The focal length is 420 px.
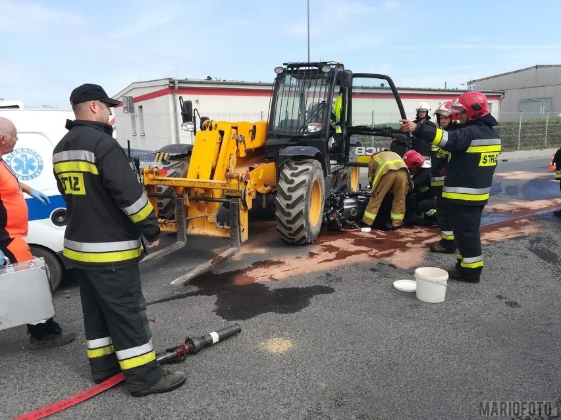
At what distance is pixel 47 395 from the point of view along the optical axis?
289cm

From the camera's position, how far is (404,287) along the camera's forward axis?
4.51m

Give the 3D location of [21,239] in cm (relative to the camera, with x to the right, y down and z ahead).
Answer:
(-211, 24, 341)

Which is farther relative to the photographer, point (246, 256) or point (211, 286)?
point (246, 256)

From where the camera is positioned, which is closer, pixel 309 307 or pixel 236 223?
pixel 309 307

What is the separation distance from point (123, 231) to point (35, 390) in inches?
52.7

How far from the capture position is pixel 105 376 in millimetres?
2990

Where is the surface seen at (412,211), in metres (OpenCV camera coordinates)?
(2.33, 0.02, 7.37)

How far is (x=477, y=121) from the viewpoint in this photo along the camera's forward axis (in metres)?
4.63

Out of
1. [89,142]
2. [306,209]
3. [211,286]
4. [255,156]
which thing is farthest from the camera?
[255,156]

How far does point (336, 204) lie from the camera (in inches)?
277

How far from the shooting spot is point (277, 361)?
3207mm

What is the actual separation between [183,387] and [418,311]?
2.31 m

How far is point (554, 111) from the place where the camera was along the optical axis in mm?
29703

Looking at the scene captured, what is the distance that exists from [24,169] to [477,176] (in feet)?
15.5

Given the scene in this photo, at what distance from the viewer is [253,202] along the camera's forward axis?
688 centimetres

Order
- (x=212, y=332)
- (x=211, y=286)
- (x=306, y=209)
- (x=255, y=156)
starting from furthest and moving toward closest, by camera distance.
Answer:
(x=255, y=156)
(x=306, y=209)
(x=211, y=286)
(x=212, y=332)

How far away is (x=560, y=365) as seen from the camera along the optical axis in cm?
311

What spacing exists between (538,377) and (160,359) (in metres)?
2.70

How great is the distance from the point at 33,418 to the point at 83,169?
1596 mm

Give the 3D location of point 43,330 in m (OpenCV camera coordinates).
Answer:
(-1.97, 1.01, 3.49)

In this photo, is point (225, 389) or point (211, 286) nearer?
point (225, 389)

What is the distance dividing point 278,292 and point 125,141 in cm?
1309
